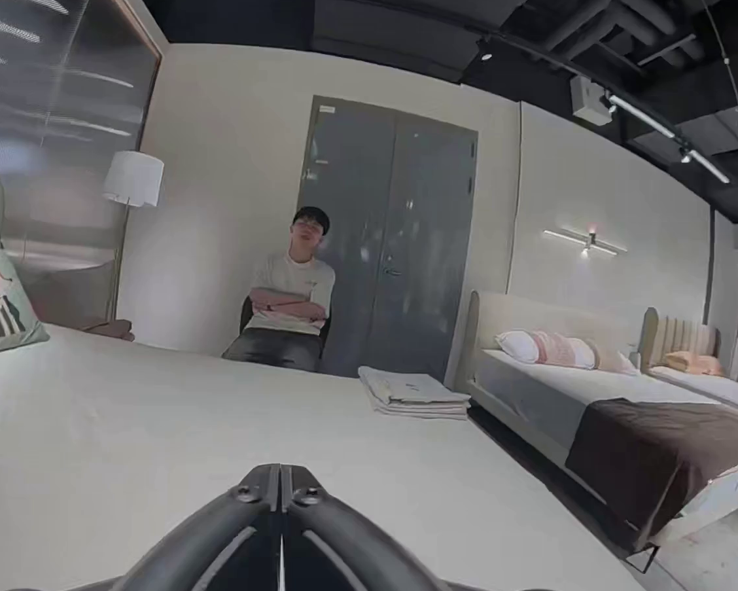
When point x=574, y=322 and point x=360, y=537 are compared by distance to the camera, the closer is point x=360, y=537.
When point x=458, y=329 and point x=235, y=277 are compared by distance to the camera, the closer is point x=235, y=277.
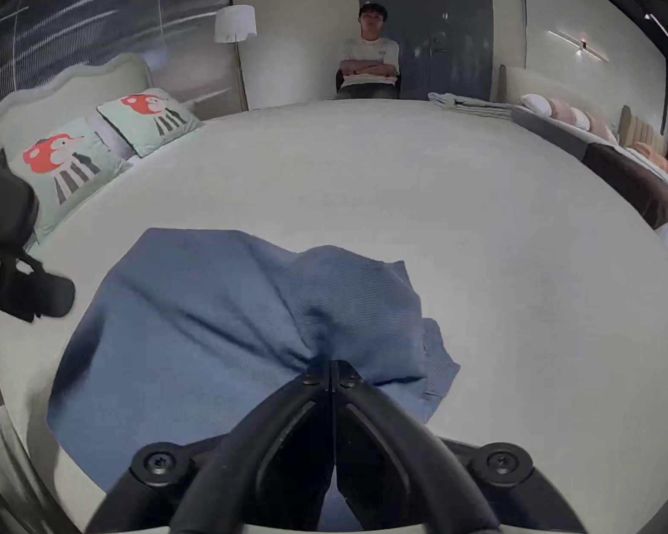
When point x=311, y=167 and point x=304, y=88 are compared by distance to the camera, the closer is point x=311, y=167.
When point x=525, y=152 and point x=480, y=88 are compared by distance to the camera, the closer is point x=525, y=152.
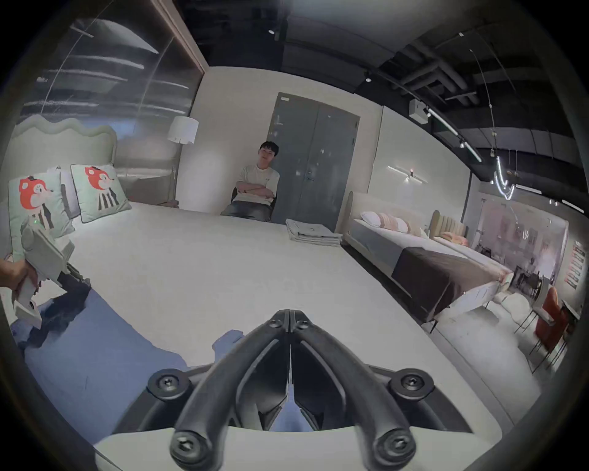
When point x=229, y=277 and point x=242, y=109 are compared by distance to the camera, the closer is point x=229, y=277.
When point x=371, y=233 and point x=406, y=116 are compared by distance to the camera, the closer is point x=371, y=233.
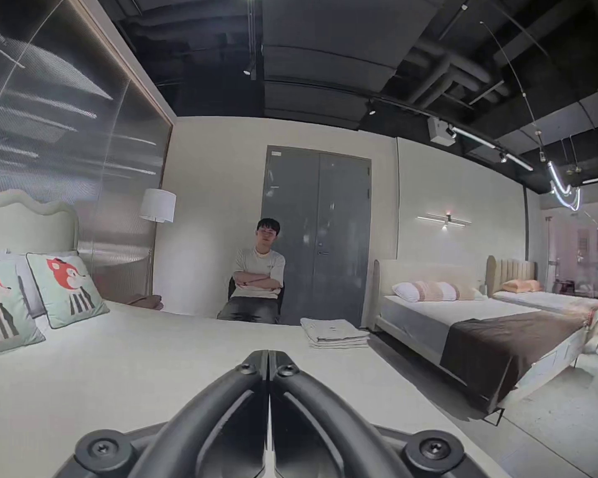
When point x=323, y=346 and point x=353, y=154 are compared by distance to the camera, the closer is point x=323, y=346.
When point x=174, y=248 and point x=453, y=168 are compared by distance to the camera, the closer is point x=174, y=248.
